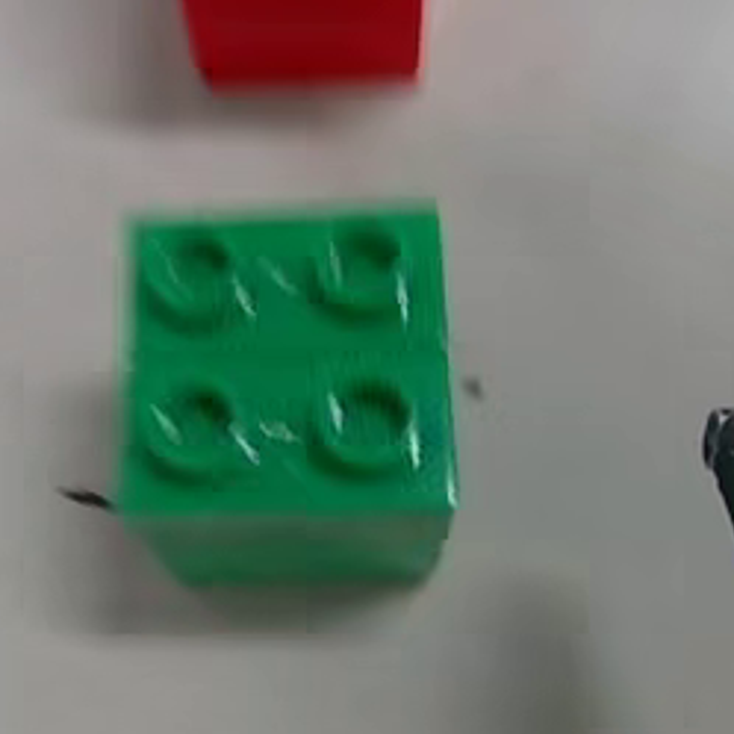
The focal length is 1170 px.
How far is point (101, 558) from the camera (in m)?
0.136
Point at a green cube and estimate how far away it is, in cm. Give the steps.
Pixel: (287, 411)
Edge pixels: (124, 407), (448, 393)
Size in pixels = sqrt((448 - 124)^2 + (407 - 393)^2) = 324 px
True size: about 3.1 cm
Distance = focal length * true size / size in pixels = 1170 * 3.1 / 324 = 11.2 cm
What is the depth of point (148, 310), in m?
0.118
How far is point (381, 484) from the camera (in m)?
0.110
